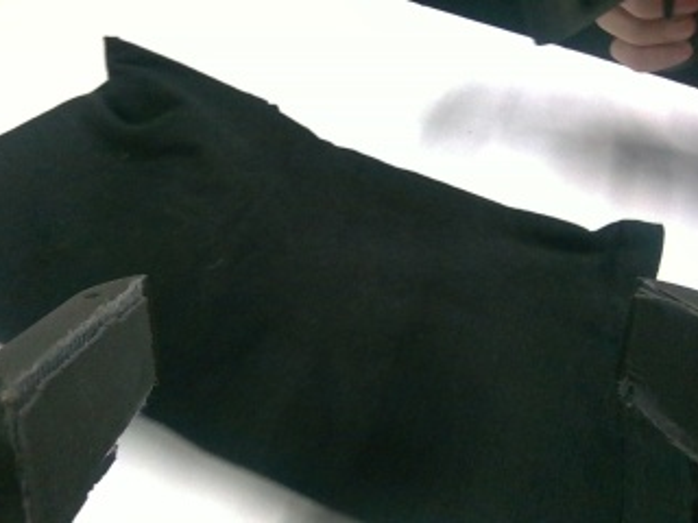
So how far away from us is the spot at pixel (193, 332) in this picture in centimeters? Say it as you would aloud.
Nineteen centimetres
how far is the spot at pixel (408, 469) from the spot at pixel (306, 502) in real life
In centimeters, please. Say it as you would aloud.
Four centimetres
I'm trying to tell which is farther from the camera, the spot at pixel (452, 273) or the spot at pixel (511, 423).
The spot at pixel (452, 273)
